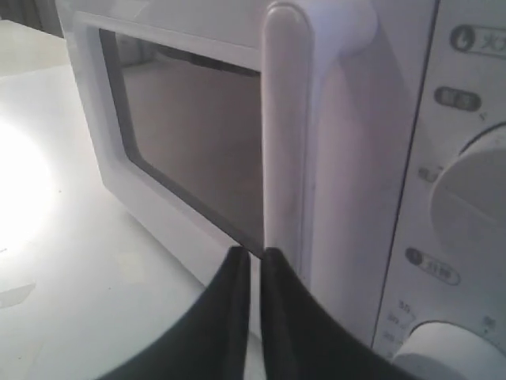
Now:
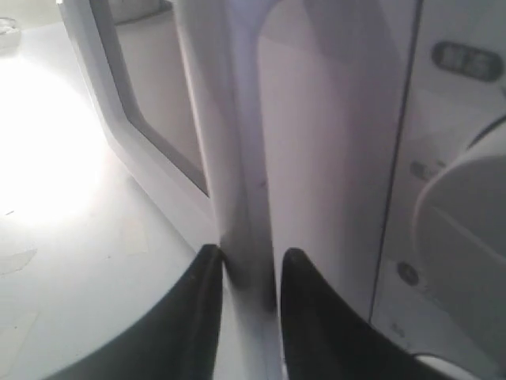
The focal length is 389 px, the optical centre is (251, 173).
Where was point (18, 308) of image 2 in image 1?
[22, 340]
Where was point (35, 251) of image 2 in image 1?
[33, 285]
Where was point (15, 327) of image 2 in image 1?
[21, 358]
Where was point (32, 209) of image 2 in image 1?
[26, 245]
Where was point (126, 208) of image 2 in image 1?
[122, 242]
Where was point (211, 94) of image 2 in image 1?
[284, 121]
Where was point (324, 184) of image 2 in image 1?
[346, 192]
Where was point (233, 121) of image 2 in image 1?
[298, 140]
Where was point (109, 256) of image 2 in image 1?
[109, 287]
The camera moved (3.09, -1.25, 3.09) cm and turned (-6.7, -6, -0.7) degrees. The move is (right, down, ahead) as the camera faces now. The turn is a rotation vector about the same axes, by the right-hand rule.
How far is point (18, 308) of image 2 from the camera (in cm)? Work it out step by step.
Match in image 1: (22, 340)
Lens distortion: small
Without the rotation = (22, 340) rotated by (6.7, 6, 0.7) degrees = (80, 279)
Parallax in x = 80 - 18 = 62 px
Pixels from centre = 80 - 251 = -171 px
Depth = (focal length * move right - pixels from centre * move ahead) / parallax = (389 * 3.09 - (-171) * 3.09) / 62 = (1202.01 - (-528.39)) / 62 = 1730.4 / 62 = 27.9 cm
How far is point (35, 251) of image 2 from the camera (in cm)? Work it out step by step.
Match in image 1: (33, 285)
Lens distortion: small
Without the rotation = (33, 285) rotated by (6.7, 6, 0.7) degrees = (87, 231)
Parallax in x = 87 - 35 = 52 px
Pixels from centre = 87 - 251 = -164 px
Depth = (focal length * move right - pixels from centre * move ahead) / parallax = (389 * 3.09 - (-164) * 3.09) / 52 = (1202.01 - (-506.76)) / 52 = 1708.77 / 52 = 32.9 cm
